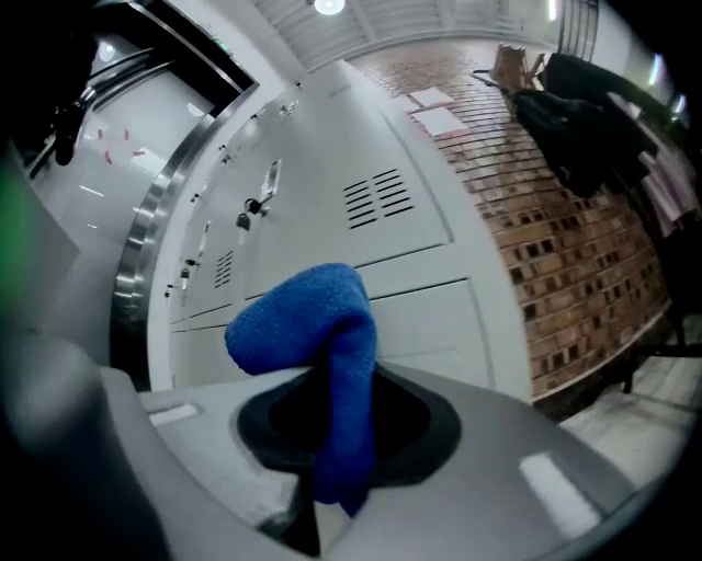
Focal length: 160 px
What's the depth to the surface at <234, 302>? That's 225 mm.
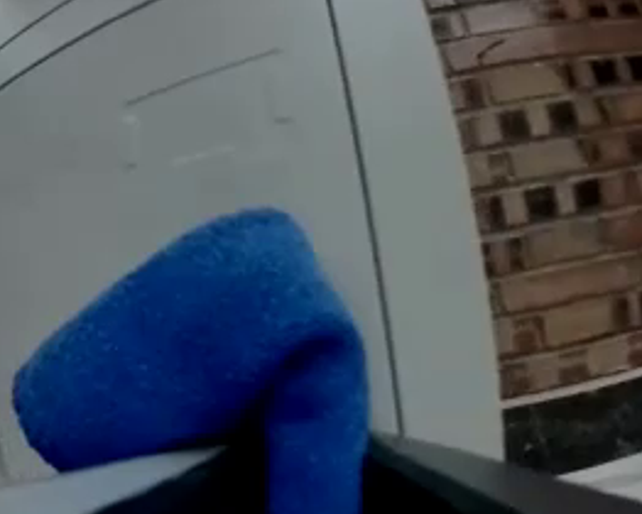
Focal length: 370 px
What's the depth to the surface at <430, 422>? That's 111 mm.
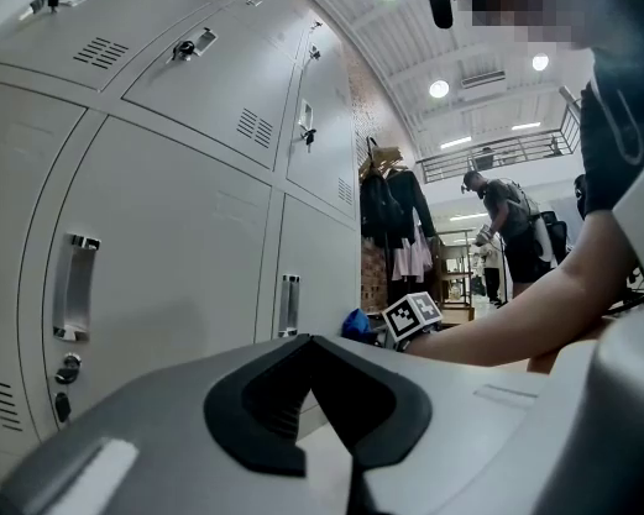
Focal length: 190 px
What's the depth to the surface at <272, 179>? That's 301 mm.
